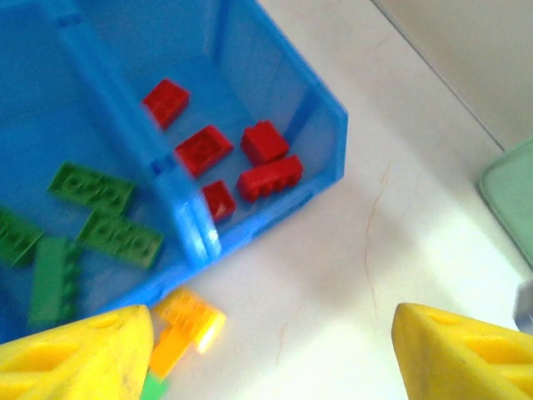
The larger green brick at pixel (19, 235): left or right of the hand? Left.
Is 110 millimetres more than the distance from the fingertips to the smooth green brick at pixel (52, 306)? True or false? False.
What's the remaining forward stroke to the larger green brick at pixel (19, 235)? 150 millimetres.
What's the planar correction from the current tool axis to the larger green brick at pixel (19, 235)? Left: 200 millimetres, down: 66 millimetres.
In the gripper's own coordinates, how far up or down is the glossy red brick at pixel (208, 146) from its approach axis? Down: 22 millimetres.
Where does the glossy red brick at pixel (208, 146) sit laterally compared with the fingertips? Left: 62 millimetres.
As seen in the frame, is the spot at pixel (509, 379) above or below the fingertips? Below.
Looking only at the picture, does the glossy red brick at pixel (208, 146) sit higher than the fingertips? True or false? True.
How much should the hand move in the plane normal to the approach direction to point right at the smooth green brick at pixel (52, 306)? Left: 160 millimetres, down: 102 millimetres.
